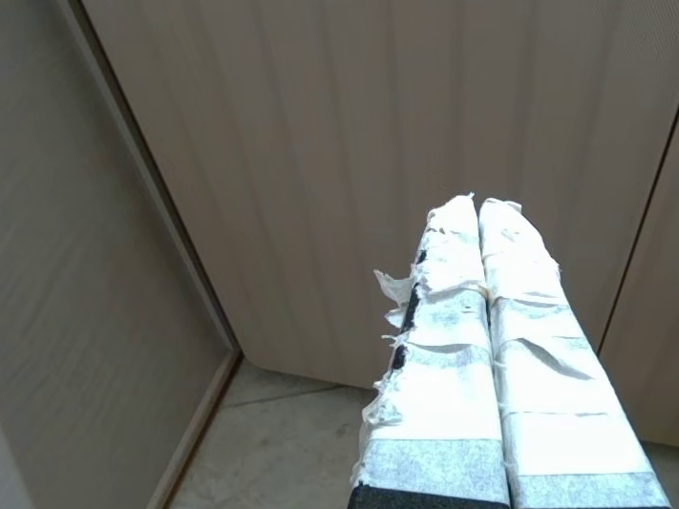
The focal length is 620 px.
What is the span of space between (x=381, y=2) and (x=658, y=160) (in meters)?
0.215

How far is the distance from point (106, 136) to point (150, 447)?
36.6 centimetres

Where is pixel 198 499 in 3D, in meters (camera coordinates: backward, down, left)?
(-0.794, 0.303, 0.169)

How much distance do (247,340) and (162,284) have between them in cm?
13.4

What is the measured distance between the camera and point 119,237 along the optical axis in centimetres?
64.8

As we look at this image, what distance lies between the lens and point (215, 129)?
527mm

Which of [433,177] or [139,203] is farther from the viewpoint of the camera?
[139,203]

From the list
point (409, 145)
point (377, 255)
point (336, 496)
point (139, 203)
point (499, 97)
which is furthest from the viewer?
point (336, 496)

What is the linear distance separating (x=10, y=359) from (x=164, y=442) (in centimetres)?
27.7

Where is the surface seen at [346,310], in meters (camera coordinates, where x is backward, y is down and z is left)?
(-0.678, 0.061, -0.011)

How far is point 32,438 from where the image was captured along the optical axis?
59.4 centimetres

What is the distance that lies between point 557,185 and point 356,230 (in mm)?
189

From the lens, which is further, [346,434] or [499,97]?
[346,434]

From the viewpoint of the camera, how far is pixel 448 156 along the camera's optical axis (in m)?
0.467

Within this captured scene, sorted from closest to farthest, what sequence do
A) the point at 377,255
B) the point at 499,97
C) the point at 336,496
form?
the point at 499,97, the point at 377,255, the point at 336,496

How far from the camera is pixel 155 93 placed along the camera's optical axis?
1.707 ft

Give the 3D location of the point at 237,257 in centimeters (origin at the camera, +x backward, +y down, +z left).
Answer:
(-66.3, 0.4, 10.1)

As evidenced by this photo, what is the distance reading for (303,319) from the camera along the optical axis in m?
0.720

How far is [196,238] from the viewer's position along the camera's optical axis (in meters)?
0.661

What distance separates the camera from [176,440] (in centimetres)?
80.5

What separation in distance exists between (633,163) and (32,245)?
0.479 meters

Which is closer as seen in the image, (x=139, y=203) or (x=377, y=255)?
(x=377, y=255)

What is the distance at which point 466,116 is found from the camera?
1.420 ft
